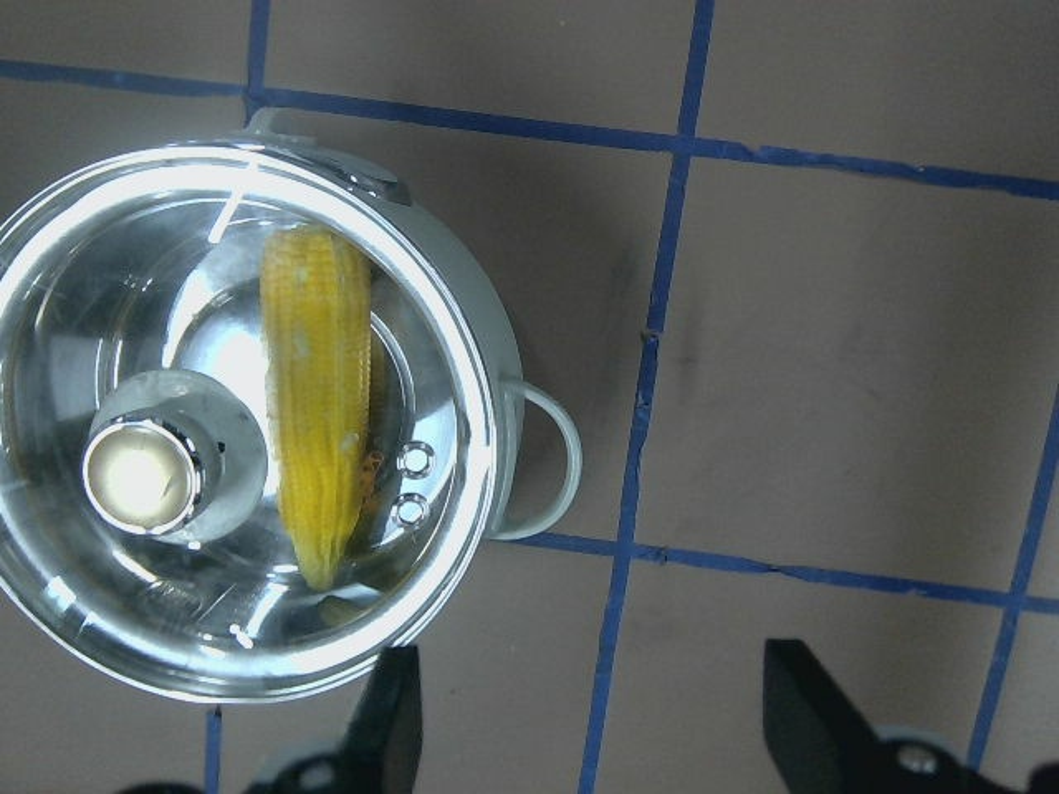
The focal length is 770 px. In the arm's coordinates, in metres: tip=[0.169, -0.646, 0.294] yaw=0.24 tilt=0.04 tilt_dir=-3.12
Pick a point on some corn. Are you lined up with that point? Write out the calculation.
Corn: pixel (315, 273)
Spot straight below the gripper: (573, 442)
Offset right in the picture ≈ -0.116 m
Offset up in the picture ≈ 0.096 m
Picture right, in the arm's axes = (cos(yaw), sin(yaw)) = (cos(0.24), sin(0.24)) = (0.971, 0.238)
Picture up, in the arm's axes = (-sin(yaw), cos(yaw)) = (-0.238, 0.971)
Move = offset right × picture right + offset up × picture up = -0.116 × (0.971, 0.238) + 0.096 × (-0.238, 0.971) = (-0.135, 0.066) m
New position = tip + move = (0.169, -0.646) + (-0.135, 0.066) = (0.034, -0.580) m
Distance to move = √((-0.135)² + 0.066²) = 0.150 m
Lined up (within 0.02 m)? 0.150 ≥ 0.02, so no
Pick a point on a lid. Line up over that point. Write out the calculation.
Lid: pixel (159, 422)
Spot straight below the gripper: (573, 442)
Offset right in the picture ≈ -0.152 m
Offset up in the picture ≈ 0.038 m
Picture right, in the arm's axes = (cos(yaw), sin(yaw)) = (cos(0.24), sin(0.24)) = (0.971, 0.238)
Picture up, in the arm's axes = (-sin(yaw), cos(yaw)) = (-0.238, 0.971)
Move = offset right × picture right + offset up × picture up = -0.152 × (0.971, 0.238) + 0.038 × (-0.238, 0.971) = (-0.157, 0.001) m
New position = tip + move = (0.169, -0.646) + (-0.157, 0.001) = (0.012, -0.645) m
Distance to move = √((-0.157)² + 0.001²) = 0.157 m
Lined up before the move (within 0.02 m)? 0.157 ≥ 0.02, so no
